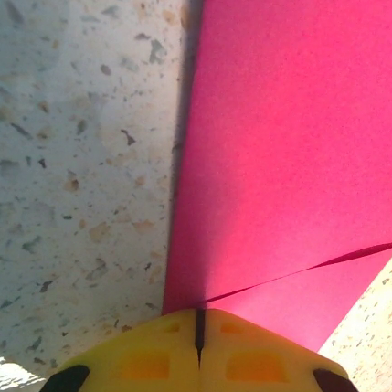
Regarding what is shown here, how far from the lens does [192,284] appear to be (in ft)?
0.284

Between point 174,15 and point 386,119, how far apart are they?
0.227 feet

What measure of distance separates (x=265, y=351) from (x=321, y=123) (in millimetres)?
53

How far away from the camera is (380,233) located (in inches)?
4.86

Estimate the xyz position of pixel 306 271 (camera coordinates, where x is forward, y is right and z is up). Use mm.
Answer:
(110, 34, -23)

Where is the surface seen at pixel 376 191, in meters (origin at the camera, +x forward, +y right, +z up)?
(0.111, 0.056, 0.001)

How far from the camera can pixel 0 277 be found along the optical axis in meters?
0.062

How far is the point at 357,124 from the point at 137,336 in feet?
0.246

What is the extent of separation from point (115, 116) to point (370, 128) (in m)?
0.071

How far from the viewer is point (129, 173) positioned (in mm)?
66

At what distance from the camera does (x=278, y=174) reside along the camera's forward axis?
85mm

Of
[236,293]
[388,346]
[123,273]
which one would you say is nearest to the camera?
[123,273]

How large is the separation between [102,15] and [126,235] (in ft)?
0.130

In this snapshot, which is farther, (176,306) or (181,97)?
(176,306)

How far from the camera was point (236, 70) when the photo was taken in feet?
0.221

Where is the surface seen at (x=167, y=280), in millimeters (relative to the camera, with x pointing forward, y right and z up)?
(82, -7, -20)

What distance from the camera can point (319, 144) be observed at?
3.47 inches

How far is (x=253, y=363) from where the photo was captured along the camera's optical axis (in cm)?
7.0

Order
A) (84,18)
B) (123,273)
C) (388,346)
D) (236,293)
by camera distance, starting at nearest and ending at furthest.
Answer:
(84,18), (123,273), (236,293), (388,346)

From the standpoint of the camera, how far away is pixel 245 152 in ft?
0.253

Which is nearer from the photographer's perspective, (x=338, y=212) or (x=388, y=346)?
(x=338, y=212)

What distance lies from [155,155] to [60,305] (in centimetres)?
3.6

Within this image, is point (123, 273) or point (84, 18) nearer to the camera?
point (84, 18)
